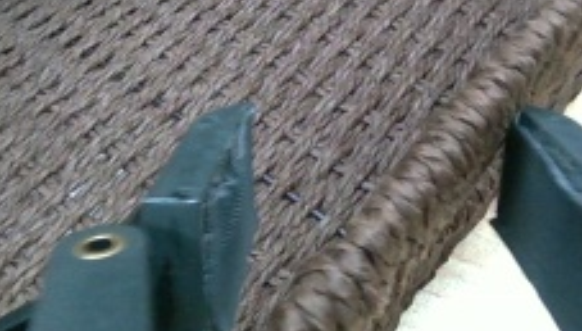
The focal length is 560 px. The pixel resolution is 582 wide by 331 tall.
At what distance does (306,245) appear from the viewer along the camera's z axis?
0.185 m

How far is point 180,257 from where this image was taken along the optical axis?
0.072 metres

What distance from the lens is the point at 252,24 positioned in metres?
0.237

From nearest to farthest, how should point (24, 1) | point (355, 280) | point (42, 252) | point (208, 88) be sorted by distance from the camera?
point (355, 280)
point (42, 252)
point (208, 88)
point (24, 1)

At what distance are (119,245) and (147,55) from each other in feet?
0.584

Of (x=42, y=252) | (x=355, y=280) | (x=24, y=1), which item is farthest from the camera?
(x=24, y=1)

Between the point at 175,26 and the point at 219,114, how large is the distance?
159 mm

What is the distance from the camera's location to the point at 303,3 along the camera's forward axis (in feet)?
0.791

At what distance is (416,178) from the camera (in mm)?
78

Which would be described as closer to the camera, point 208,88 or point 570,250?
point 570,250

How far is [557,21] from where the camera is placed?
0.299 feet

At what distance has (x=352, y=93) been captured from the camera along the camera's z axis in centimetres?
21.4

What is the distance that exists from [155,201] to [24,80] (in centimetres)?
18.8

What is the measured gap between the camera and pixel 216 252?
0.254 feet

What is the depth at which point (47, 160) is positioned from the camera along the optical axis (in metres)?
0.210

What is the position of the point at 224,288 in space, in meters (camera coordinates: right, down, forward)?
(-0.009, 0.017, 0.080)

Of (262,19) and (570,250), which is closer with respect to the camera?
(570,250)

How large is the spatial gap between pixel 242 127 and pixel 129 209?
118 mm

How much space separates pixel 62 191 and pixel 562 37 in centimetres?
17.1

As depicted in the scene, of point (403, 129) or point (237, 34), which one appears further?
point (237, 34)

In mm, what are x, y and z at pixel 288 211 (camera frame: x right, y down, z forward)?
(-1, 16, 196)

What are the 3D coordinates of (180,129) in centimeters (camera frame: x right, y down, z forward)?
(-4.1, -1.4, 21.2)
